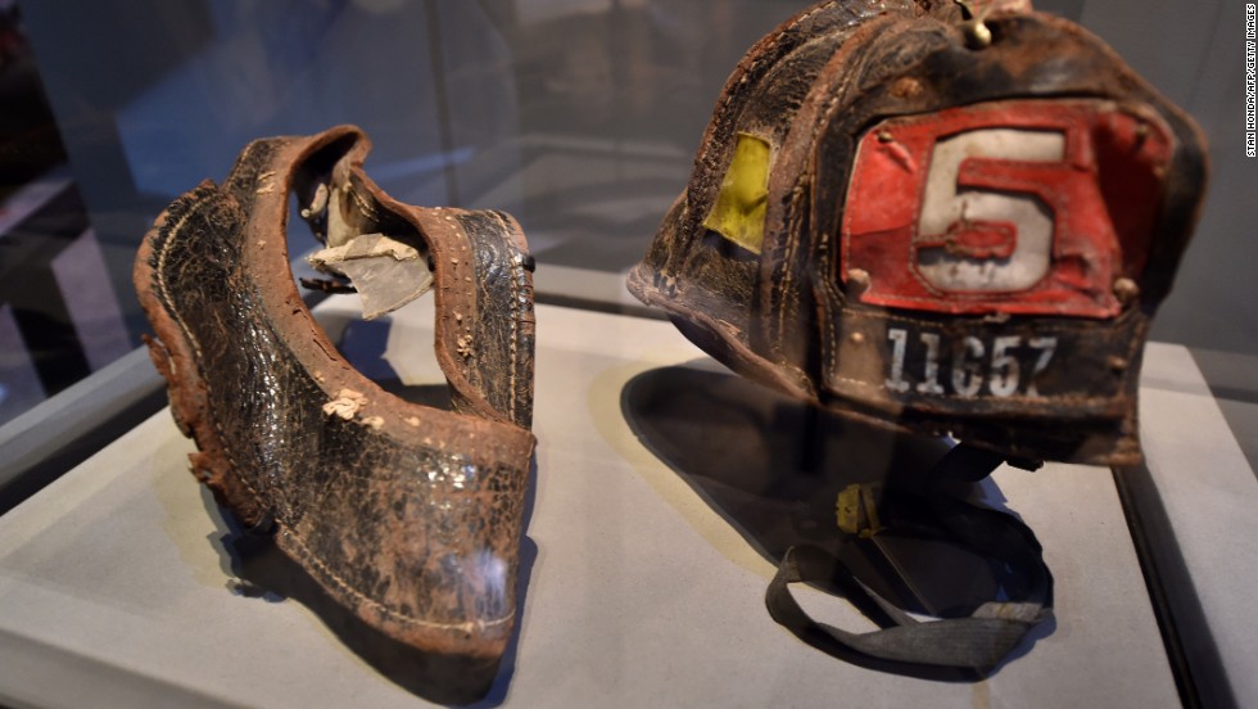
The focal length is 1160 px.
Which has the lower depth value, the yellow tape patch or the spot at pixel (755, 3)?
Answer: yellow tape patch
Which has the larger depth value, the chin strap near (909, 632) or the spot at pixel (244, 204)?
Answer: spot at pixel (244, 204)
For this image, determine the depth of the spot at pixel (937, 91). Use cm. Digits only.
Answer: 47.4
